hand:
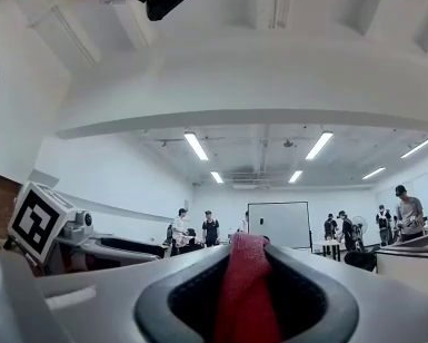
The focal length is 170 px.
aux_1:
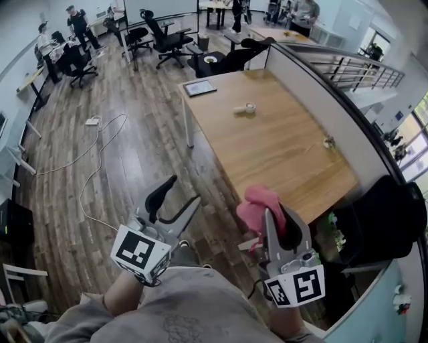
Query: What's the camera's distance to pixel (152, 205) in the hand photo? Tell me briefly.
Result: 4.47 m, roughly.
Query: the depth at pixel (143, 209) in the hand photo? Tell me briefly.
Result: About 4.17 m from the camera.
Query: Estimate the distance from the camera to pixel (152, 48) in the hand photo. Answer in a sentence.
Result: I'd say 1.86 m.
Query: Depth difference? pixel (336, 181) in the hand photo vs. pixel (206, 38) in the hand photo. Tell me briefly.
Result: Looks like 2.97 m.
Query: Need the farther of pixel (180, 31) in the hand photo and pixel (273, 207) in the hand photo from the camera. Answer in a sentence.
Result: I'd go with pixel (273, 207) in the hand photo.
